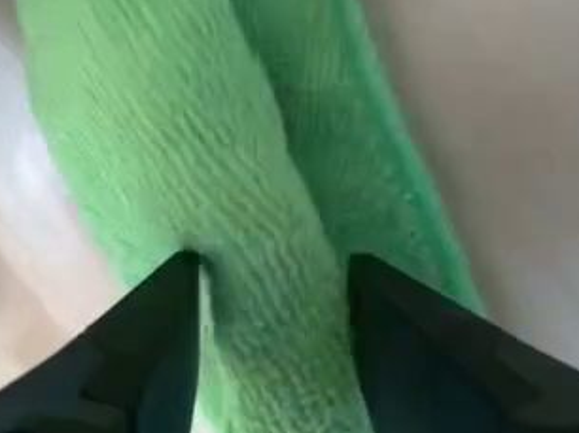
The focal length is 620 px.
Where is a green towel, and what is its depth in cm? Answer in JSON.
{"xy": [218, 116], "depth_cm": 10.5}
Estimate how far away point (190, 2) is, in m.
0.107
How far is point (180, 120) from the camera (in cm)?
10.6
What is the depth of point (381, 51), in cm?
10.4
